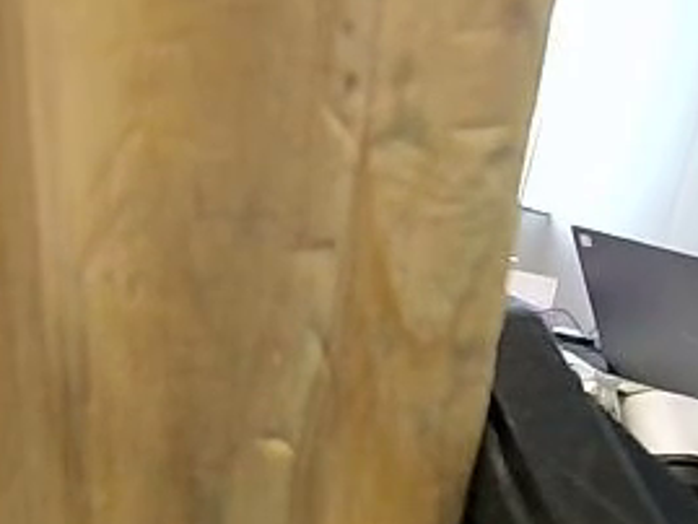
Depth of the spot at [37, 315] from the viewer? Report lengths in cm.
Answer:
around 5.5 centimeters
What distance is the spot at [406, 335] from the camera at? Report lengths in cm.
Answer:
around 6.0 centimeters
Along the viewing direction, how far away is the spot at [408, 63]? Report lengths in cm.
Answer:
around 5.3 centimeters
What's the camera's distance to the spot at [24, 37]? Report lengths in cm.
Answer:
around 4.9 centimeters
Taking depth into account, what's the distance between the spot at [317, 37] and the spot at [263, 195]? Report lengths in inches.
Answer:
around 0.4 inches
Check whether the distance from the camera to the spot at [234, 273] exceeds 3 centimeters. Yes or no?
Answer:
yes
